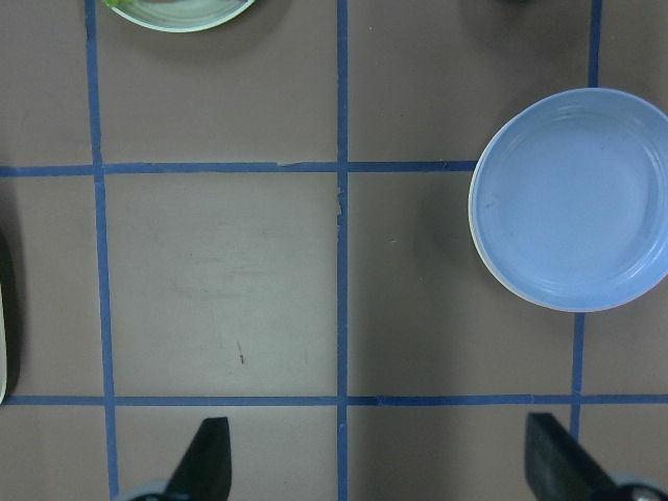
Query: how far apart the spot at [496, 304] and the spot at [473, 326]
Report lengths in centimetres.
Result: 3.2 centimetres
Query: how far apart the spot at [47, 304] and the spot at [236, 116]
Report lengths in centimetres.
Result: 27.3 centimetres
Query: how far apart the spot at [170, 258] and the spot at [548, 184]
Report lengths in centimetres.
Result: 38.1 centimetres
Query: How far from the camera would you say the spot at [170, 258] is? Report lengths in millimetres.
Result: 488 millimetres
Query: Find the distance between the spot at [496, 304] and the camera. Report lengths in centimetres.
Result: 49.0 centimetres
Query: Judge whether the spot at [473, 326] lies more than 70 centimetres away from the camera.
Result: Nope
